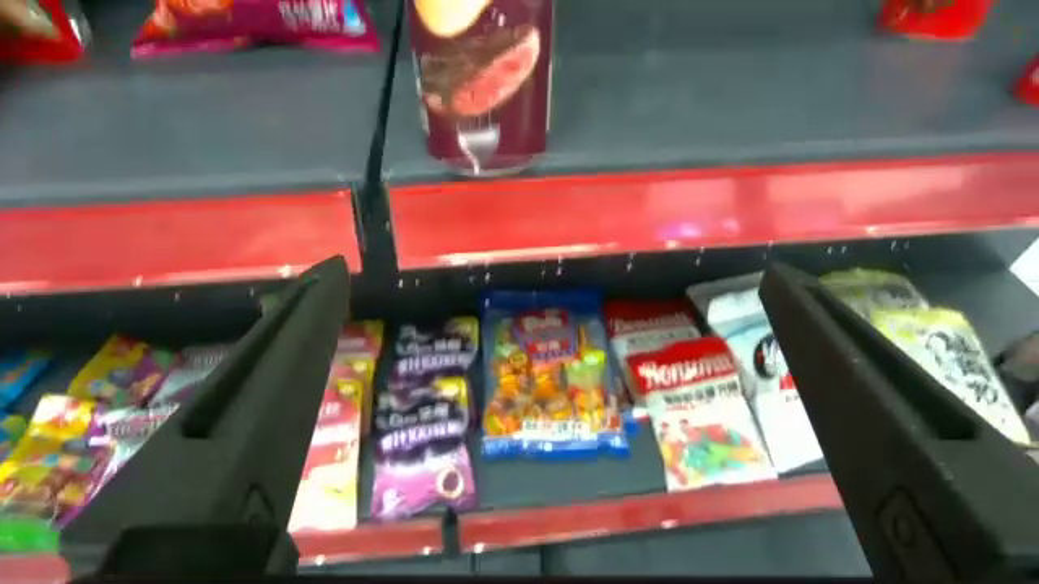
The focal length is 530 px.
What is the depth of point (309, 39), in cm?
37.9
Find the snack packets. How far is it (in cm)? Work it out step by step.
Location: (536, 390)
Edge pixels: (484, 376), (614, 373)
Size in the image = √((614 - 484)² + (376 - 373)²) = 130 px
Real size ≈ 15.4 cm
Depth = focal length · real size / size in the image = 530 · 15.4 / 130 = 62.8 cm
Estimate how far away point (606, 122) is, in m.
0.299
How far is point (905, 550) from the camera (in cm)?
7.8
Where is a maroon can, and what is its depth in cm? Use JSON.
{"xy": [479, 81], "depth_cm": 22.8}
